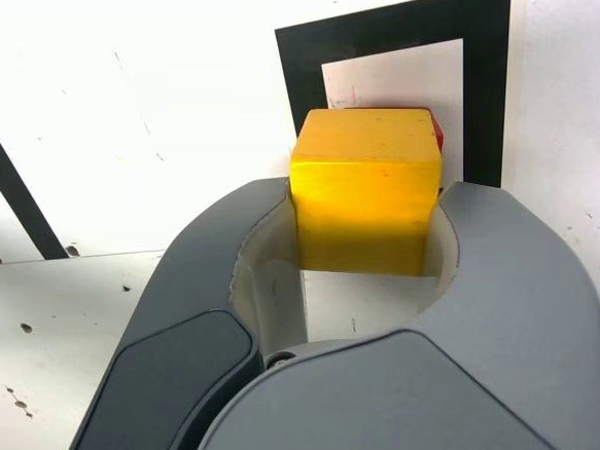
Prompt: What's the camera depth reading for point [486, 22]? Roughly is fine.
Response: 17 cm

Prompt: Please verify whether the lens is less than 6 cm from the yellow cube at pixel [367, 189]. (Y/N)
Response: N

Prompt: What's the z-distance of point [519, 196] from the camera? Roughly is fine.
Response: 20 cm

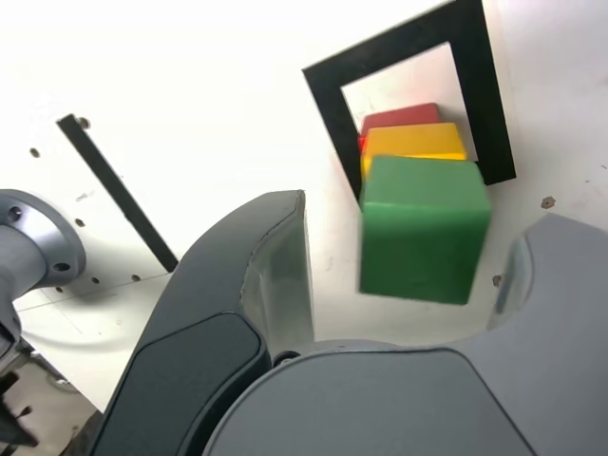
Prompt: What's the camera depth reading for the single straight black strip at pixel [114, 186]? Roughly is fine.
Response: 30 cm

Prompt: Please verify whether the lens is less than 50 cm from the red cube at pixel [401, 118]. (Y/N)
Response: Y

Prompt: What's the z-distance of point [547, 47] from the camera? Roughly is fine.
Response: 19 cm

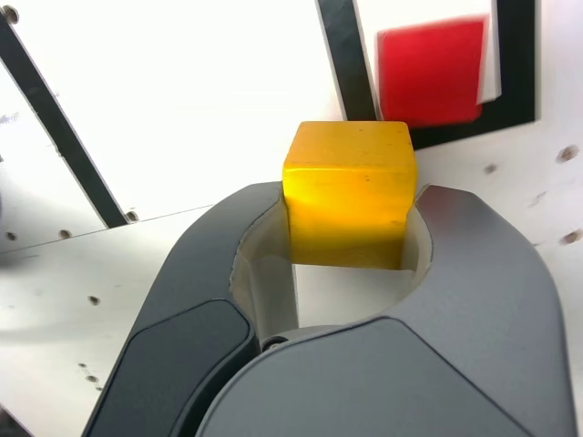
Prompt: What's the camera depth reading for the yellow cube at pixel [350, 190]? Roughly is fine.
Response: 11 cm

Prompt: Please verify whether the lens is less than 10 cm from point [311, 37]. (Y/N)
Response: N

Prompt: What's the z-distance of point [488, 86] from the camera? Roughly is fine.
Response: 18 cm

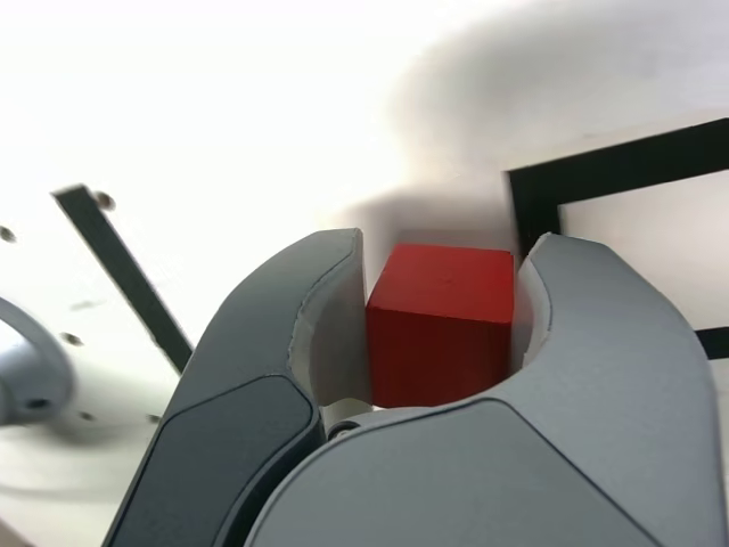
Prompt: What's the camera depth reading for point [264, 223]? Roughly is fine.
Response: 19 cm

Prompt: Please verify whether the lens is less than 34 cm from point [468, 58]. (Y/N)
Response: Y

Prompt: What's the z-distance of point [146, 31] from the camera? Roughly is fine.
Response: 16 cm

